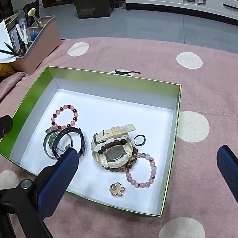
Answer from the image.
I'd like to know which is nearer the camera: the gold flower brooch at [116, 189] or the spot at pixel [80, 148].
gold flower brooch at [116, 189]
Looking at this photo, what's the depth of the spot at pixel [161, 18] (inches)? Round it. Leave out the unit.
55
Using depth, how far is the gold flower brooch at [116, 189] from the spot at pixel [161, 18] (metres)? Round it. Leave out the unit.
1.65
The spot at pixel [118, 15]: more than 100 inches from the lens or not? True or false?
False.
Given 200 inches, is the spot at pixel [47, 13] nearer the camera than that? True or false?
True.
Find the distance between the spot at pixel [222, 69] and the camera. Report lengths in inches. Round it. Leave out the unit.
14
